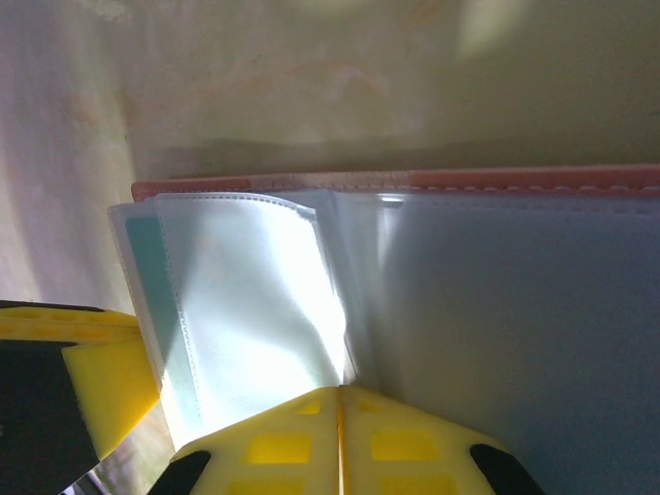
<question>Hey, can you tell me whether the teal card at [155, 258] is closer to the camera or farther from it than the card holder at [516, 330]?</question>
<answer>farther</answer>
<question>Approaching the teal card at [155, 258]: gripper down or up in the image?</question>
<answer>up</answer>
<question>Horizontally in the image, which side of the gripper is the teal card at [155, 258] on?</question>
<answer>left</answer>
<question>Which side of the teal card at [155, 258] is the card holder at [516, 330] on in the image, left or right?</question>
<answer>right</answer>
